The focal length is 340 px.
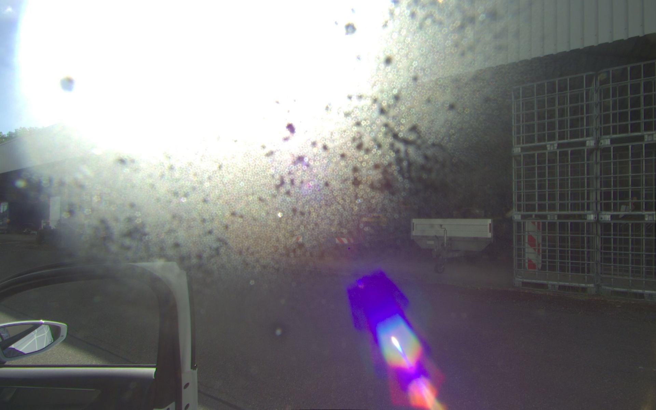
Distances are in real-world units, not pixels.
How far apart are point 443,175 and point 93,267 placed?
18.0m

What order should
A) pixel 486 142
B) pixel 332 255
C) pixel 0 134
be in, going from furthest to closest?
pixel 0 134 → pixel 486 142 → pixel 332 255

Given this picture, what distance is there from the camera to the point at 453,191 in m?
20.2

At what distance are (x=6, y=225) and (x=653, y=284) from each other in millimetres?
33428

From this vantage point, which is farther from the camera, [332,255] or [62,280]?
[332,255]

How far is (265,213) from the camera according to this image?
37.4 feet

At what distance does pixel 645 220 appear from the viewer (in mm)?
5656

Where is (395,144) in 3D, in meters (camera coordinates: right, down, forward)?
(3.44, -3.27, 17.09)

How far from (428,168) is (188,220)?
46.5 feet

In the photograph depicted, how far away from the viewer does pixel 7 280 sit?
24.4 ft

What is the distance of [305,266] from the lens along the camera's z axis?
27.5ft

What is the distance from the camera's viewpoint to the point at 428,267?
8.22m

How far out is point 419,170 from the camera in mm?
21376

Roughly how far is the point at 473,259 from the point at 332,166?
13237 mm

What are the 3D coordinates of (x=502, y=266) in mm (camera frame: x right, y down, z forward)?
(4289, 1313, 8246)

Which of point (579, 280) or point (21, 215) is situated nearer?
point (579, 280)

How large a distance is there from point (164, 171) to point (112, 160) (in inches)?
165

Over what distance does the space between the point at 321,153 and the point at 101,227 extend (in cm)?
1163

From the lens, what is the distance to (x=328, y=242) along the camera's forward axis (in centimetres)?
913

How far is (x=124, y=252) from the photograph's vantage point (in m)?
12.1

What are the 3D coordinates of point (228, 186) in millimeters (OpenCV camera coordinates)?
(-9194, -2199, 30919)

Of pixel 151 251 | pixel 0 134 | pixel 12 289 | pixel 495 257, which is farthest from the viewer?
pixel 0 134

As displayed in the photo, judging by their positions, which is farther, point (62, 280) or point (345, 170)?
point (345, 170)
